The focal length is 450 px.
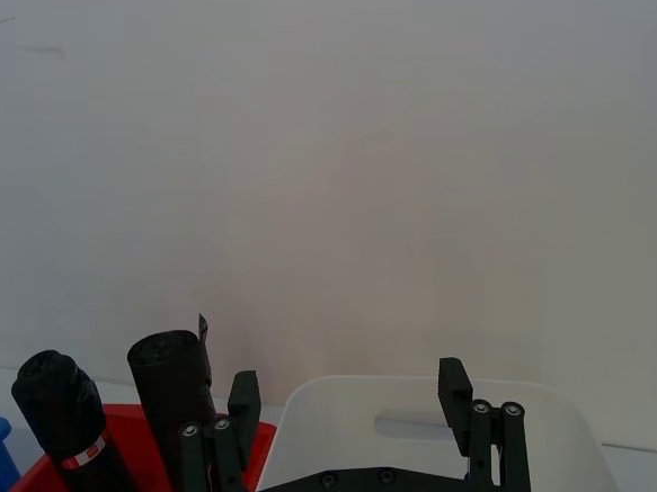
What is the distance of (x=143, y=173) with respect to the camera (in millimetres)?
377

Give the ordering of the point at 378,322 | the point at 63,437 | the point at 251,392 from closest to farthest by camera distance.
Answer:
the point at 251,392, the point at 63,437, the point at 378,322

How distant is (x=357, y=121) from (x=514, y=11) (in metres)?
0.12

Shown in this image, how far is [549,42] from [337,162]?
157 millimetres

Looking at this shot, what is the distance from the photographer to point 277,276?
39.1 centimetres

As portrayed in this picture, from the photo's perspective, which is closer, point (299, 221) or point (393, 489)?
point (393, 489)

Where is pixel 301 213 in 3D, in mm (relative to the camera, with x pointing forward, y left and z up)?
(358, 22, 26)

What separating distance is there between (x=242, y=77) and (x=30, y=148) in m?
0.22

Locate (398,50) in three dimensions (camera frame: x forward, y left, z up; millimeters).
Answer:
(286, -46, 128)

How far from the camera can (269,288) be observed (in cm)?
39.9

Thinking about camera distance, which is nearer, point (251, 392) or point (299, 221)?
point (251, 392)

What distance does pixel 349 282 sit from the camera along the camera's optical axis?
1.231 feet

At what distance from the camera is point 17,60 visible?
1.177 feet

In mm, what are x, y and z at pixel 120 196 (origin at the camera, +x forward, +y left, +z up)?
(394, 184, 44)

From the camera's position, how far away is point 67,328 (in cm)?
48.9

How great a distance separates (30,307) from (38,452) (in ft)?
0.49

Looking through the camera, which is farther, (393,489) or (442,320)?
(442,320)

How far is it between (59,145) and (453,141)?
1.085ft

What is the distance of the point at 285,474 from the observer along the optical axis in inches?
11.38

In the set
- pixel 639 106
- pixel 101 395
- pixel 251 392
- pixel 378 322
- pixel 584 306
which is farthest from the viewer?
pixel 101 395

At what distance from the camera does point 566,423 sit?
0.944ft

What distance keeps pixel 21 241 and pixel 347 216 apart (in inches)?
13.31

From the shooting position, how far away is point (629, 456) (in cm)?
37.5
